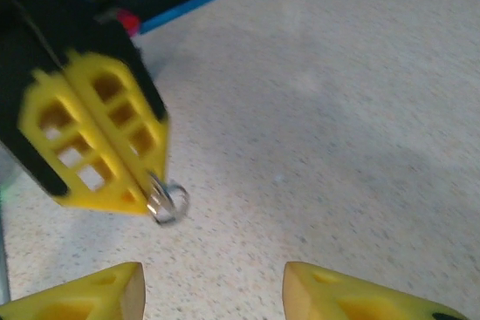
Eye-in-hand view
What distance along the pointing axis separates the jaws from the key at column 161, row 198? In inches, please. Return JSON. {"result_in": 1.3}
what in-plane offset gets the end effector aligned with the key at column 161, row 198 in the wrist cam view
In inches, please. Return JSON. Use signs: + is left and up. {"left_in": 0.7, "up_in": 0.2}
